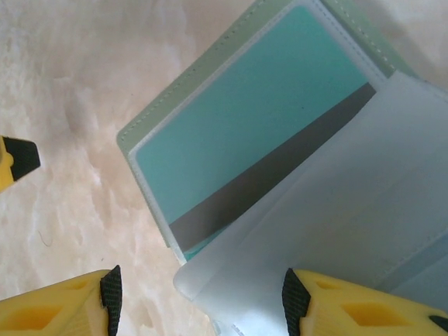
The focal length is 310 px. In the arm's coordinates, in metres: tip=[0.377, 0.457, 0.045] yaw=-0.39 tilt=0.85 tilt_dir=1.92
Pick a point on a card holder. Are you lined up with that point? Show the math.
Card holder: pixel (185, 89)
Going straight down, the gripper lands at: (223, 279)
Gap right in the picture ~ -0.016 m
Gap up in the picture ~ 0.070 m
Picture right, in the arm's axes = (cos(yaw), sin(yaw)) = (cos(-0.39), sin(-0.39)) = (0.925, -0.380)
Picture up, in the arm's axes = (-sin(yaw), cos(yaw)) = (0.380, 0.925)
Move = gap right * picture right + gap up * picture up = -0.016 * (0.925, -0.380) + 0.070 * (0.380, 0.925) = (0.012, 0.071) m
Target = tip + move = (0.377, 0.457) + (0.012, 0.071) = (0.389, 0.528) m
Distance to move = sqrt(0.012**2 + 0.071**2) = 0.072 m
Lined up (within 0.02 m)? 0.072 >= 0.02, so no
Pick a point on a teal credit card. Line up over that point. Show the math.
Teal credit card: pixel (246, 128)
Going straight down, the gripper lands at: (223, 279)
Gap right in the picture ~ 0.010 m
Gap up in the picture ~ 0.050 m
Picture right, in the arm's axes = (cos(yaw), sin(yaw)) = (cos(-0.39), sin(-0.39)) = (0.925, -0.380)
Picture up, in the arm's axes = (-sin(yaw), cos(yaw)) = (0.380, 0.925)
Move = gap right * picture right + gap up * picture up = 0.010 * (0.925, -0.380) + 0.050 * (0.380, 0.925) = (0.028, 0.042) m
Target = tip + move = (0.377, 0.457) + (0.028, 0.042) = (0.405, 0.499) m
Distance to move = sqrt(0.028**2 + 0.042**2) = 0.050 m
Already lined up (within 0.02 m)? 0.050 >= 0.02, so no
